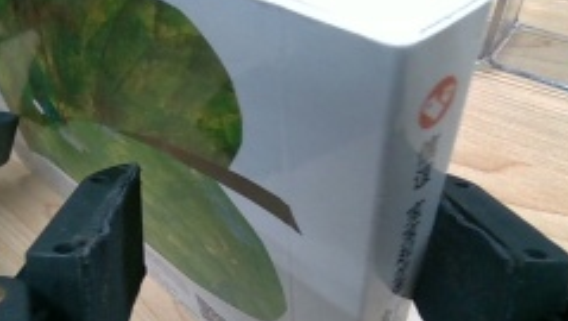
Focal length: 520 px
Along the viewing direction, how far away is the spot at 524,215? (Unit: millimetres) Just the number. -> 204
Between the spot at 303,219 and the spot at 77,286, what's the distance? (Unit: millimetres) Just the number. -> 33
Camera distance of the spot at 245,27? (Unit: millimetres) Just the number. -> 65
